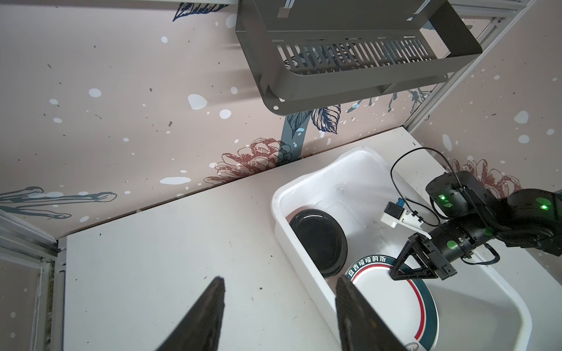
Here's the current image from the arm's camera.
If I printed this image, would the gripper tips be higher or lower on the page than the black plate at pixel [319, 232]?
Lower.
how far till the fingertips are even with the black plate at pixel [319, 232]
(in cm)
Roughly 31.1 centimetres.
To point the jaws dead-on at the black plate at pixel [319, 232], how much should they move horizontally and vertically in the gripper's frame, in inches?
4.0 inches right / 10.1 inches down.
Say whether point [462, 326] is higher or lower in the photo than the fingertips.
Lower.
